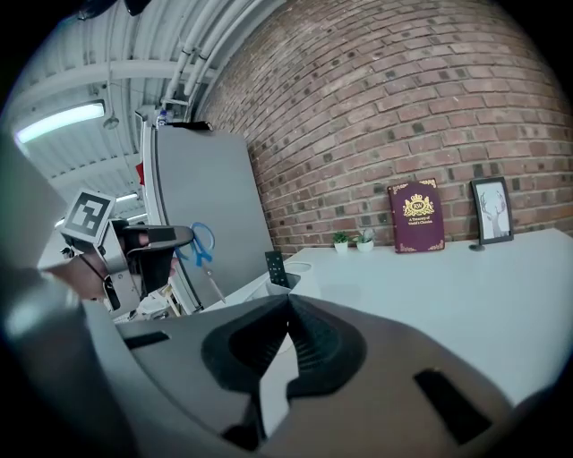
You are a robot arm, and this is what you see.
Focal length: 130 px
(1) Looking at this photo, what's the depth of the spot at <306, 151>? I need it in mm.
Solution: 589 mm.
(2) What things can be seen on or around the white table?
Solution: Maroon book, framed deer picture, two small potted plants, black remote, white container, blue-handled scissors
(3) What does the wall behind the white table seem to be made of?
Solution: The wall seems to be made of reddish-brown bricks.
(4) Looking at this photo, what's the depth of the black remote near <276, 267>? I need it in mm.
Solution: 284 mm.
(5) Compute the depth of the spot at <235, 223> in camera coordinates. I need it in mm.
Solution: 665 mm.
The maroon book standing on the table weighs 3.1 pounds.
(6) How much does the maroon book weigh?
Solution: The maroon book weighs 3.1 pounds.
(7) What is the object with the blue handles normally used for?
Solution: Cutting things like paper
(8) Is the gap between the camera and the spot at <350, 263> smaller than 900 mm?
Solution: Yes.
